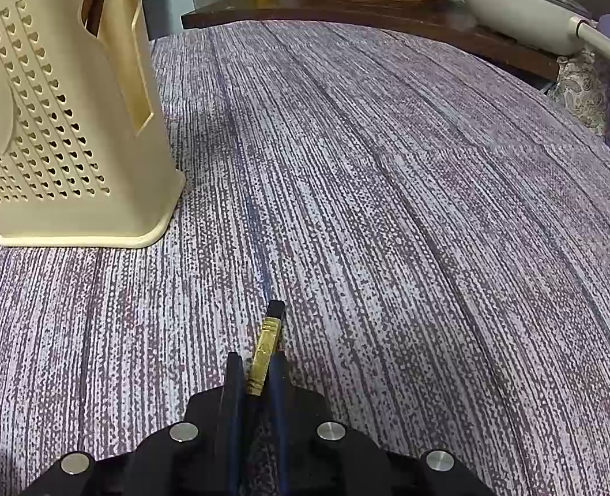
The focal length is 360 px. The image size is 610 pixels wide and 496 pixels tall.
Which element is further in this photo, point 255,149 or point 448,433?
point 255,149

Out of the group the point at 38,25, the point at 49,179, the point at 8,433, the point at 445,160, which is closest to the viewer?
the point at 38,25

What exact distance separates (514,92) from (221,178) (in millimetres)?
333

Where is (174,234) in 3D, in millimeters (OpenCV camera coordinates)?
(-66, -7, 174)

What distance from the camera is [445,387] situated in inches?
4.78

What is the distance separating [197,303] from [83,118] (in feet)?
0.300

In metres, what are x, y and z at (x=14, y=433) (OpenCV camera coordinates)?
(-0.122, 0.079, 0.098)

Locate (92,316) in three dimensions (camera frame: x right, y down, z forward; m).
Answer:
(-0.097, 0.031, 0.140)

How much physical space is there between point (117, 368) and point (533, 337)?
182mm

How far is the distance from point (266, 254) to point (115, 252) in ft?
0.264

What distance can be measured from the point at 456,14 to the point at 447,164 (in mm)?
652

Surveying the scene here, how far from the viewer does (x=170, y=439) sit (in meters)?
0.069

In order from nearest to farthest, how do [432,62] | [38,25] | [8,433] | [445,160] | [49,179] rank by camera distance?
[38,25] < [8,433] < [49,179] < [445,160] < [432,62]

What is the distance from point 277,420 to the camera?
0.272ft

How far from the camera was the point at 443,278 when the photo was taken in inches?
6.12

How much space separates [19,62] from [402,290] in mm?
182

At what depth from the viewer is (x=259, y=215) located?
0.597 ft

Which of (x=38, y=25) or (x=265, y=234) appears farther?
(x=265, y=234)

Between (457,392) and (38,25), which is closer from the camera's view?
(38,25)

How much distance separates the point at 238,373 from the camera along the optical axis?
0.103 meters

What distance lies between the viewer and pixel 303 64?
1.093 ft

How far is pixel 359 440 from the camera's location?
0.075 meters

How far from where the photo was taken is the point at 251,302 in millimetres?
147
